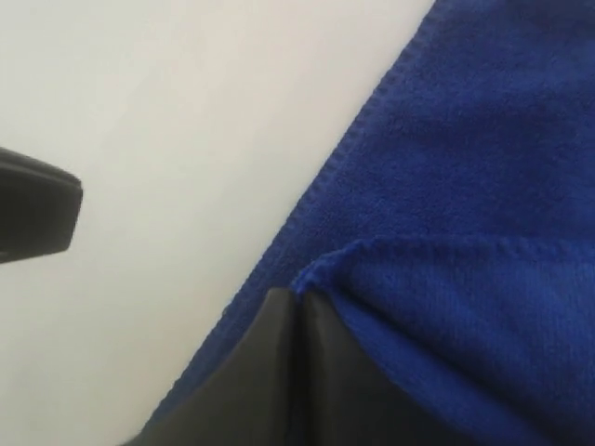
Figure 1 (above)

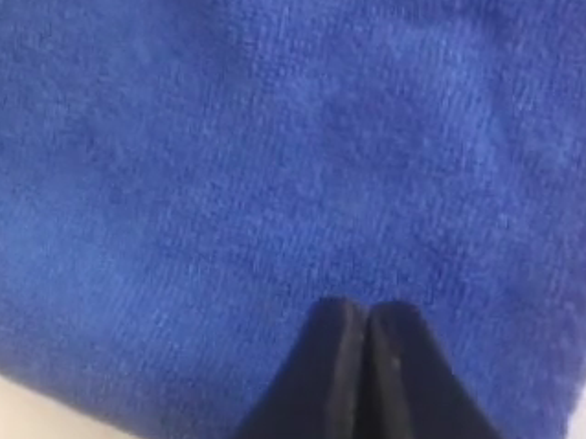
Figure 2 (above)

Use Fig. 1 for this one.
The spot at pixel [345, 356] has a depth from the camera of 84 mm.
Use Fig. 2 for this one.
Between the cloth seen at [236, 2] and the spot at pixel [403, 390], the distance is 63 mm.
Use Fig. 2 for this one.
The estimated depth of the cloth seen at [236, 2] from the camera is 129 mm.
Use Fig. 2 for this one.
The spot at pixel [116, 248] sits 140 mm from the camera.
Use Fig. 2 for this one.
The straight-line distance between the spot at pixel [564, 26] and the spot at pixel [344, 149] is 36 mm.
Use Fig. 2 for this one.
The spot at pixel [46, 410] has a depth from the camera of 173 mm.
